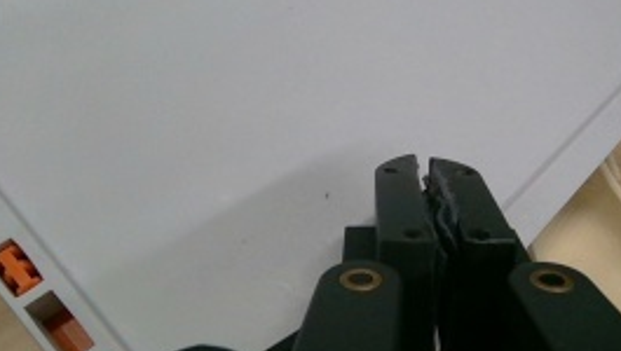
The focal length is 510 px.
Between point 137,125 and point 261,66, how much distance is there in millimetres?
32

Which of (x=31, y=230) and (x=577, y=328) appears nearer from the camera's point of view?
(x=577, y=328)

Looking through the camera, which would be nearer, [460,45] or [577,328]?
[577,328]

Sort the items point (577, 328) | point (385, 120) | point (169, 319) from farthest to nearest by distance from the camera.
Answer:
1. point (385, 120)
2. point (169, 319)
3. point (577, 328)

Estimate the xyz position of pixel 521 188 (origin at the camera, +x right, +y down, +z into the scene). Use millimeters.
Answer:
(51, 3, 119)

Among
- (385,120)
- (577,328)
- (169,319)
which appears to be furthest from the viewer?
(385,120)

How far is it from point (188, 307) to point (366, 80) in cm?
6.9

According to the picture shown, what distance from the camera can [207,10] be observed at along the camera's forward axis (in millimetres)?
131

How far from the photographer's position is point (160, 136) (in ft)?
0.373

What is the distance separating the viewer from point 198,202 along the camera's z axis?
108 millimetres

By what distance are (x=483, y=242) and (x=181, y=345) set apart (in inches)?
2.25

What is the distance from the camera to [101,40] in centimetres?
12.3

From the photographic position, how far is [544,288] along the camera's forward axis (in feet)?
0.211

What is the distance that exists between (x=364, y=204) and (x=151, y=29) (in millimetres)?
65

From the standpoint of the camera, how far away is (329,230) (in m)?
0.109

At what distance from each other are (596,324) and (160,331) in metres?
0.072

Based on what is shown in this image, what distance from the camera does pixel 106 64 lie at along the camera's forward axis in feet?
0.393

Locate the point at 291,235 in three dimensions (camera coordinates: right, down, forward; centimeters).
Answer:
(-0.4, 1.3, 10.7)

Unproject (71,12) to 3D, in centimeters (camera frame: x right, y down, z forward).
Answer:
(-5.4, -3.7, 12.5)

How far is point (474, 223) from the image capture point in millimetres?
76

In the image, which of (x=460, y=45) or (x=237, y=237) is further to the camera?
(x=460, y=45)

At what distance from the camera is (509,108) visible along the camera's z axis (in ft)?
0.429
